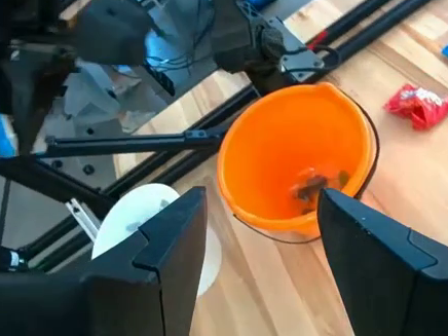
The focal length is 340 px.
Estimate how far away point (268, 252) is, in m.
0.446
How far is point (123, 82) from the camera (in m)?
2.310
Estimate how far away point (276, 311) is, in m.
0.403
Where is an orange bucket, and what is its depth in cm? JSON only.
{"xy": [298, 161], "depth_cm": 44.7}
